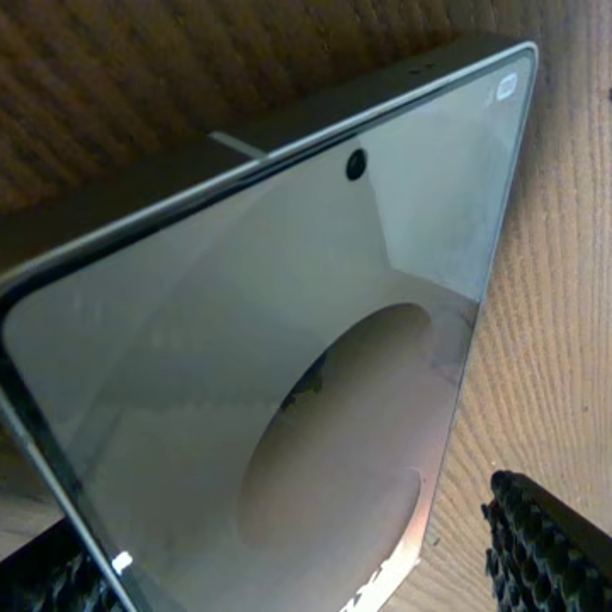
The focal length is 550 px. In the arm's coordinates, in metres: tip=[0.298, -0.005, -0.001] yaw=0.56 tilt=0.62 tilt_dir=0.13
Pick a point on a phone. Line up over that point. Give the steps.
Phone: at (208, 317)
Going straight down, the gripper lands at: (311, 485)
Offset right in the picture ≈ -0.013 m
Offset up in the picture ≈ 0.047 m
Picture right, in the arm's axes = (cos(yaw), sin(yaw)) = (cos(0.56), sin(0.56)) = (0.847, 0.531)
Picture up, in the arm's axes = (-sin(yaw), cos(yaw)) = (-0.531, 0.847)
Move = offset right · picture right + offset up · picture up = -0.013 · (0.847, 0.531) + 0.047 · (-0.531, 0.847) = (-0.036, 0.033) m
Goal = tip + move = (0.298, -0.005) + (-0.036, 0.033) = (0.262, 0.028) m
Distance to move = √((-0.036)² + 0.033²) = 0.049 m
Lined up already (within 0.02 m)? 0.049 ≥ 0.02, so no
